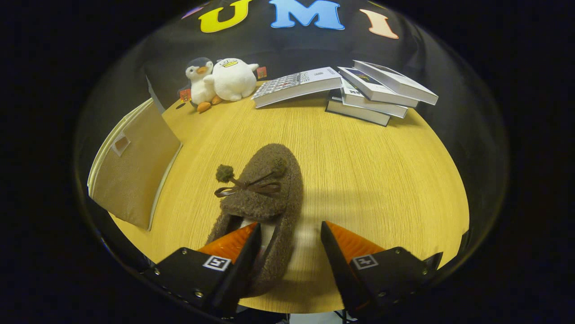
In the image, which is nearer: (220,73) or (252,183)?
(252,183)

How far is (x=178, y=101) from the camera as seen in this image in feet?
1.89

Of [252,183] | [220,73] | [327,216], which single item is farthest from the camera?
[220,73]

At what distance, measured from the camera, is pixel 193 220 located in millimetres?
199

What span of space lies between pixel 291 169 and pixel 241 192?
71 millimetres

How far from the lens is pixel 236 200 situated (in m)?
0.14

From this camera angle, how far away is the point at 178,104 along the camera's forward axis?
53.9 cm

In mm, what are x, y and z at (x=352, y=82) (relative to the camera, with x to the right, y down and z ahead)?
(165, -264, 310)

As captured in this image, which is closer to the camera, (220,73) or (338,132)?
(338,132)

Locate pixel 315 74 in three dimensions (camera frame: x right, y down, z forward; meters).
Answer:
(0.068, -0.305, 0.338)

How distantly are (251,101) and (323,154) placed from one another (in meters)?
0.32

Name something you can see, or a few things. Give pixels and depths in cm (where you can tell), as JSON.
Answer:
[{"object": "storage box", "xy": [135, 167]}, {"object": "wooden table", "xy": [382, 180], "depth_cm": 22.1}]

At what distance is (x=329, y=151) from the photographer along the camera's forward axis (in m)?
0.27

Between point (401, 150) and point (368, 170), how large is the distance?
117 millimetres

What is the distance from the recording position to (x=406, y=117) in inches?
12.65

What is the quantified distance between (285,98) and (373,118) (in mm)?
228

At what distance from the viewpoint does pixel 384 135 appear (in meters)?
0.28

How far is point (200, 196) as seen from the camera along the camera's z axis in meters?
0.23
